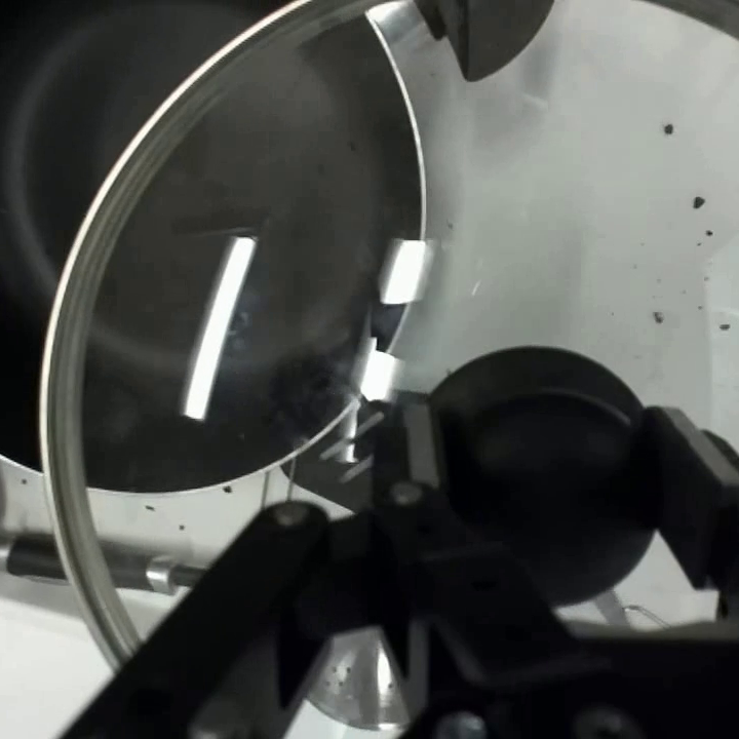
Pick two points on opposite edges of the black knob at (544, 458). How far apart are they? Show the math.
Physical size ≈ 5.6 cm
Opposite edges: (530, 346), (564, 604)
Apparent size = √((564 - 530)² + (604 - 346)²) = 260 px
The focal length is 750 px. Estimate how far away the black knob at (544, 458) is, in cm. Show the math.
Distance = focal length · physical size / apparent size = 750 · 5.6 / 260 = 16.2 cm
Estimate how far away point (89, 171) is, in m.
0.410
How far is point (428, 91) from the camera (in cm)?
38.6
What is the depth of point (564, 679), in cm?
7.8
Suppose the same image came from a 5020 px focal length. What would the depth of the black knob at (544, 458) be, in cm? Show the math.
Distance = focal length · physical size / apparent size = 5020 · 5.6 / 260 = 108.1 cm
